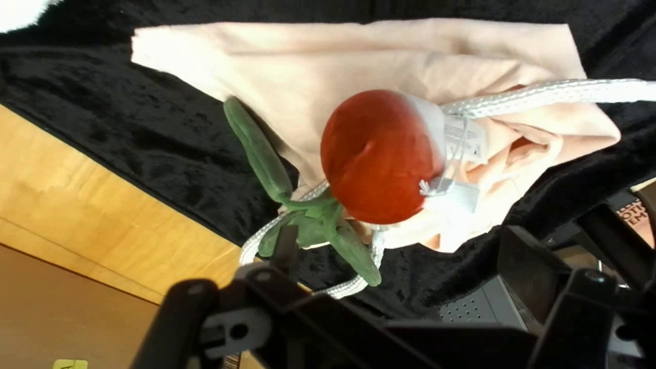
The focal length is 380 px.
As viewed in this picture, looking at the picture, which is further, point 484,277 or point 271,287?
point 484,277

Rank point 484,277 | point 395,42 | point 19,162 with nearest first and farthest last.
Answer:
point 395,42, point 19,162, point 484,277

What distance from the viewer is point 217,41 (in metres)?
0.255

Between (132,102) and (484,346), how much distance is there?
293 mm

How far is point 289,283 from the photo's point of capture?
11.1cm

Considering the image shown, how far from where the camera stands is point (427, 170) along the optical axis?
0.184 metres

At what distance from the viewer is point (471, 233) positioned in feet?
1.073

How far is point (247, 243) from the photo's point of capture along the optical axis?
13.98 inches

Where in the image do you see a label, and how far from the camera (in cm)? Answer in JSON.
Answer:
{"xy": [469, 138], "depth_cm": 24.7}

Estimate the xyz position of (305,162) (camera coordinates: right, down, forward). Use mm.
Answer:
(-18, -19, 288)

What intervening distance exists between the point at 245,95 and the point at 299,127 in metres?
0.044

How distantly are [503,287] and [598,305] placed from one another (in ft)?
3.599

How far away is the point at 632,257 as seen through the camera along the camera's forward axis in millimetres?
271

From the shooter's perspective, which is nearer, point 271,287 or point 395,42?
point 271,287

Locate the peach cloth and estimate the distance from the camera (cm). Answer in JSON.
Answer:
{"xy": [308, 61], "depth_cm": 24.8}

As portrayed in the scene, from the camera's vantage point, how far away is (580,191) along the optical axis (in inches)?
12.61

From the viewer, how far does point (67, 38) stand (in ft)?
0.850

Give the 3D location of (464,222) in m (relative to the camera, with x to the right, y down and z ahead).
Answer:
(0.110, 0.029, 0.308)

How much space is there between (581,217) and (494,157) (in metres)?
0.117
